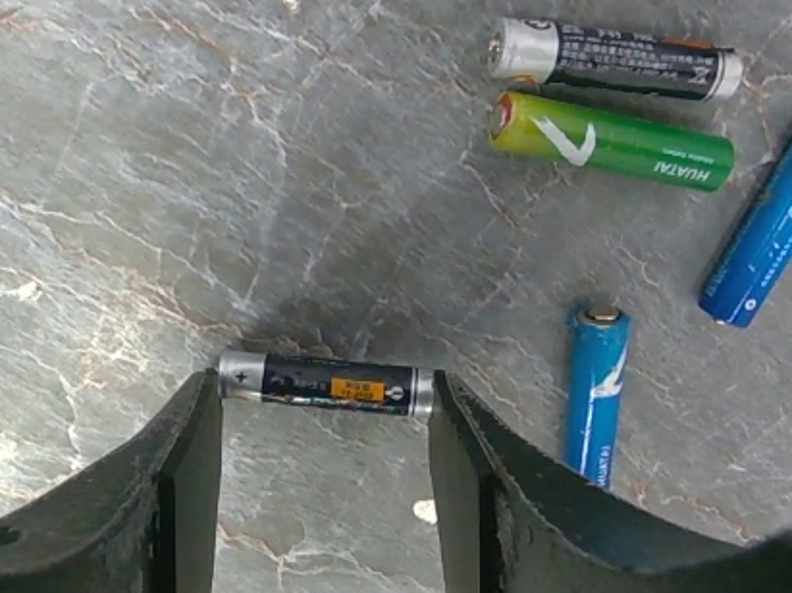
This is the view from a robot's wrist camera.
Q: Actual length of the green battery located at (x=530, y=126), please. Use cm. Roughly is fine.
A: 4
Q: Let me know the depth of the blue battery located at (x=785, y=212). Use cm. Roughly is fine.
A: 14
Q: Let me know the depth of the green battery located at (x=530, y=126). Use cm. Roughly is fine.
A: 13
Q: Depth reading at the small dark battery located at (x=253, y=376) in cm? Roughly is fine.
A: 14
